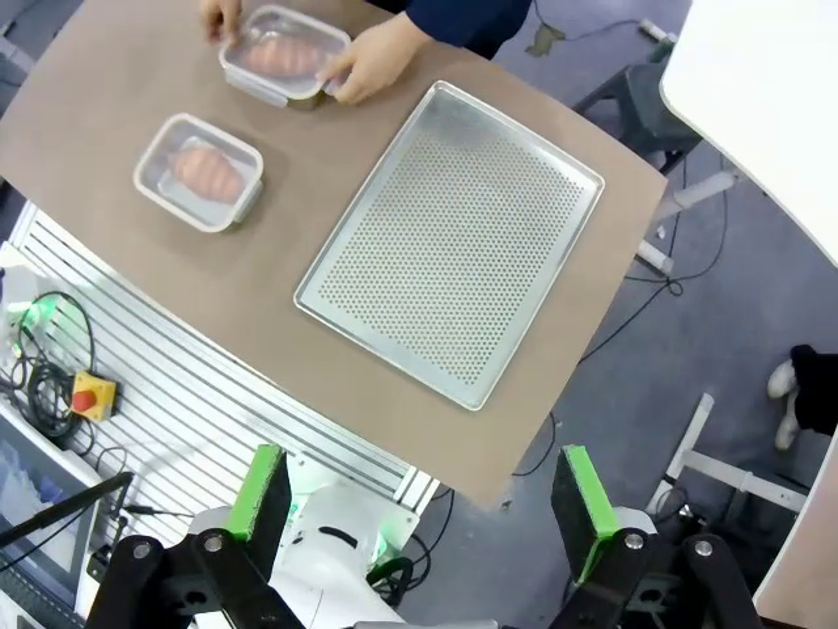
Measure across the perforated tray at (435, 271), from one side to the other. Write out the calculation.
True span ≈ 30.7 cm
Edges: (362, 188), (544, 297)
Span in the image = √((544 − 362)² + (297 − 188)²) = 212 px
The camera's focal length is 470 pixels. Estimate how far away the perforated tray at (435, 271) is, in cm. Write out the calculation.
Depth = focal length × true span ÷ span in the image = 470 × 30.7 ÷ 212 = 68.1 cm
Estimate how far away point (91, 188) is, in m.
0.646
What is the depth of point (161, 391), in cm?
77.7
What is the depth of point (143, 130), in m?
0.653
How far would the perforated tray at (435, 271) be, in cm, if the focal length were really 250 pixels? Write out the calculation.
Depth = focal length × true span ÷ span in the image = 250 × 30.7 ÷ 212 = 36.2 cm
